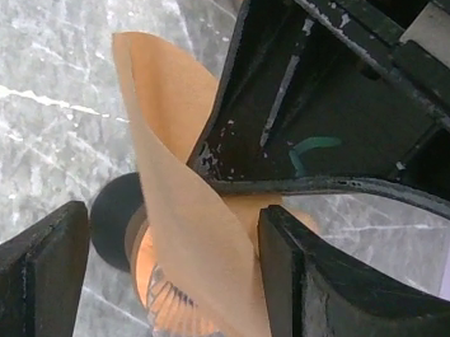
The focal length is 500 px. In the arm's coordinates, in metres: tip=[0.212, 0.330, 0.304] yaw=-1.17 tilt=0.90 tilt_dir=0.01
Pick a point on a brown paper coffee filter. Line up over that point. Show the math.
Brown paper coffee filter: pixel (204, 233)
Where the gripper would land: (176, 204)
Error right in the picture: about 0.008 m
Error up in the picture: about -0.009 m
Picture right, in the arm's axes = (cos(yaw), sin(yaw)) = (cos(-1.17), sin(-1.17)) = (0.390, -0.921)
Picture up, in the arm's axes = (-sin(yaw), cos(yaw)) = (0.921, 0.390)
Move = error right * picture right + error up * picture up = 0.008 * (0.390, -0.921) + (-0.009) * (0.921, 0.390) = (-0.005, -0.011) m
Target = tip + move = (0.212, 0.330) + (-0.005, -0.011) = (0.207, 0.319) m
Distance to move = sqrt((-0.005)^2 + (-0.011)^2) = 0.012 m
Lined up before moving (within 0.02 m)? 0.012 < 0.02, so yes
